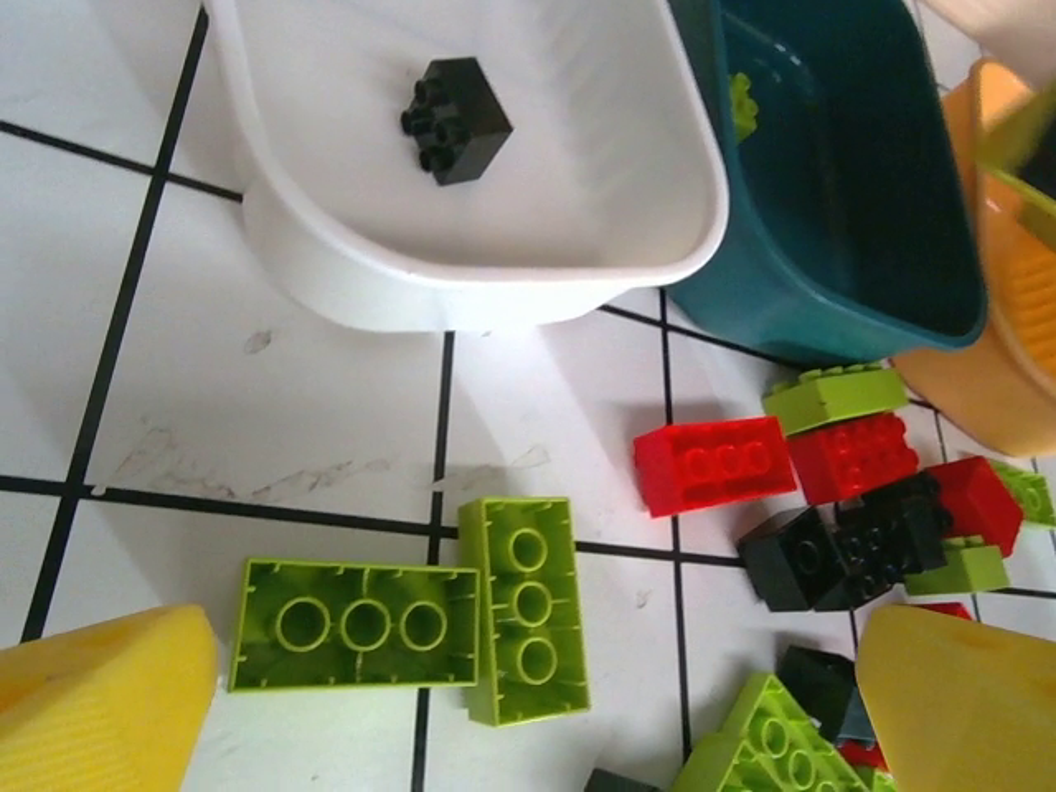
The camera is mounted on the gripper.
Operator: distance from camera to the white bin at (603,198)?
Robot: It's about 27.4 cm away.
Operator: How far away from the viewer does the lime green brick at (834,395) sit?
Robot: That's 28.1 cm.
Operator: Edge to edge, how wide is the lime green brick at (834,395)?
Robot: I'd put it at 2.2 cm.
